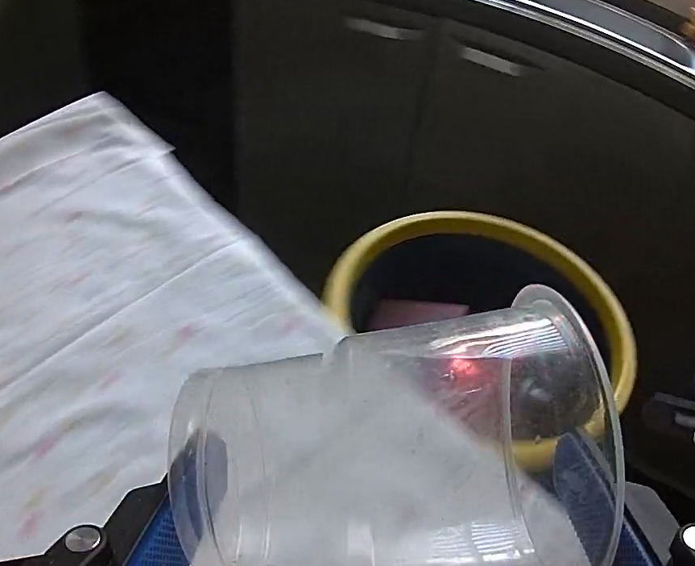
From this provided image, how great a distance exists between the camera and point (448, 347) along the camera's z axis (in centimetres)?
8.6

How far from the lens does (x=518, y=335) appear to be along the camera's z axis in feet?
0.274

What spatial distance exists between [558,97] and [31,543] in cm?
69.7

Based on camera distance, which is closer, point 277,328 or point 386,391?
point 386,391

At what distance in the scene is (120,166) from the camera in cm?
35.6

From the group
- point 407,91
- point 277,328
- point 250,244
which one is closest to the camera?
point 277,328

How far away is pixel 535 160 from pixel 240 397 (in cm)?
67.0

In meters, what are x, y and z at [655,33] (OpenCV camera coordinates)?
(0.601, -0.514, 0.761)

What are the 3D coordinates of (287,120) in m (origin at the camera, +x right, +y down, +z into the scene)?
(-0.115, -0.303, 0.888)

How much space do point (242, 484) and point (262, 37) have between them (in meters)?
0.873

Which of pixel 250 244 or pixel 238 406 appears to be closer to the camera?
pixel 238 406

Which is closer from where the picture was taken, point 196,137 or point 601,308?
point 601,308

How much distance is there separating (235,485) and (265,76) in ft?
2.912

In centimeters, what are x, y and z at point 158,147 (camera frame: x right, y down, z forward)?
(-16.0, -11.4, 38.6)

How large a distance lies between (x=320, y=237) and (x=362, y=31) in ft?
1.472

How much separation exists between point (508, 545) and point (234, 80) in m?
0.971

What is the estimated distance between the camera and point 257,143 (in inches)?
38.19

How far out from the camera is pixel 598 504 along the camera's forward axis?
68 millimetres

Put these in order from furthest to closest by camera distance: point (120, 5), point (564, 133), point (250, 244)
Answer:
point (120, 5), point (564, 133), point (250, 244)

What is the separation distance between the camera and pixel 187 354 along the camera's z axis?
0.242 metres

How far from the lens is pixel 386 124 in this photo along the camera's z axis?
2.546 ft

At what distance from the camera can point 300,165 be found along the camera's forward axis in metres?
0.939

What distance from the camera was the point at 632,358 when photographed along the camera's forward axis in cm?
31.7
